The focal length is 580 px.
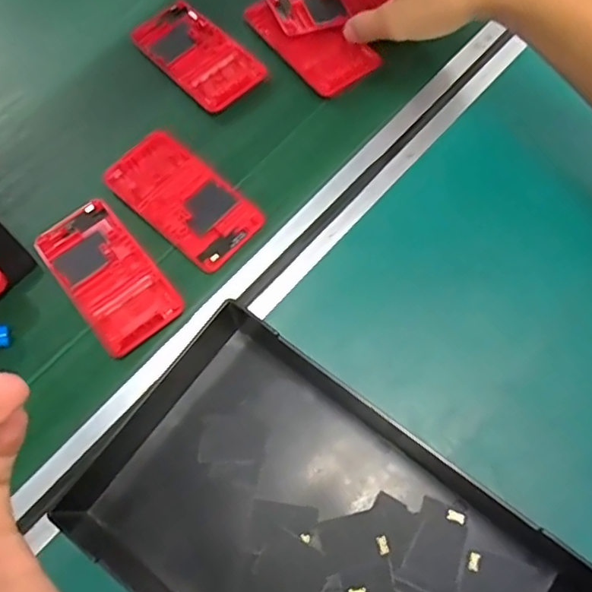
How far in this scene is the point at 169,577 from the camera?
0.346m

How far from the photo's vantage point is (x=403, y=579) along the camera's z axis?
34.2cm

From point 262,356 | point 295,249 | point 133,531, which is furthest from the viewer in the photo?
point 295,249

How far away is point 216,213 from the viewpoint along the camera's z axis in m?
0.440

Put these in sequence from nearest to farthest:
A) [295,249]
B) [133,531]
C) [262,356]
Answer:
[133,531] < [262,356] < [295,249]

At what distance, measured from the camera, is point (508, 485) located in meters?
0.375

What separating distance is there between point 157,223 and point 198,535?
223 millimetres

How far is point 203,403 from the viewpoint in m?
0.384

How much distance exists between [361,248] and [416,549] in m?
0.210

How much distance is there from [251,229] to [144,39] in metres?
0.208

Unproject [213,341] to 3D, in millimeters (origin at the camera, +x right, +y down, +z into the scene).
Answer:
(-57, 31, 402)

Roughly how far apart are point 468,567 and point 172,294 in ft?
0.850

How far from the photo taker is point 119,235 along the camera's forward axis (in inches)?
17.07

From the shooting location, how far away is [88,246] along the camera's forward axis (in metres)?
0.430

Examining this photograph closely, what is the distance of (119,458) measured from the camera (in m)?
0.360

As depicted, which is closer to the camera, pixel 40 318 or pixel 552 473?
pixel 552 473

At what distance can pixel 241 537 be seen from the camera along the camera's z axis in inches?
13.84

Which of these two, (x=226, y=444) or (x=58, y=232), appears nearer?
(x=226, y=444)

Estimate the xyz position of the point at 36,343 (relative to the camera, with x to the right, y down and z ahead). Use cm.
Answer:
(-18.8, 3.5, 41.8)

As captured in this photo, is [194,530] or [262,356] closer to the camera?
[194,530]

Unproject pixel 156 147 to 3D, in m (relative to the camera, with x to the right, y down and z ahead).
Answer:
(-0.110, -0.117, 0.459)

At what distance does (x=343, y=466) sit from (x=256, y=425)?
6.1 cm

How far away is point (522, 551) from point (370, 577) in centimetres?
9.2
